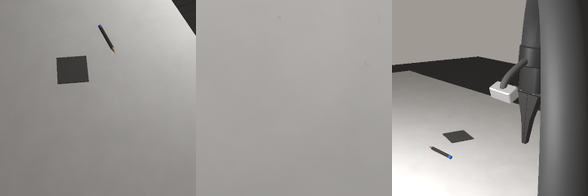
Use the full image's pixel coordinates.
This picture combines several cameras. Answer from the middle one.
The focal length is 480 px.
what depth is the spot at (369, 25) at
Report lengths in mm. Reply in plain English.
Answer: Looking through the camera, the spot at (369, 25) is about 211 mm away.
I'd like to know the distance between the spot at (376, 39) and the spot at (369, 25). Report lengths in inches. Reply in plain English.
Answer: Between the spot at (376, 39) and the spot at (369, 25), the distance is 0.3 in.
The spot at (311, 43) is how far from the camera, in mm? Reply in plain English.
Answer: The distance between the lens and the spot at (311, 43) is 210 mm.
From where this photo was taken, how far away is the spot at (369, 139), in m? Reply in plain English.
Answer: In camera coordinates, the spot at (369, 139) has a depth of 0.232 m.
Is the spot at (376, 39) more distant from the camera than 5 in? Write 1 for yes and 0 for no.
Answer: 1
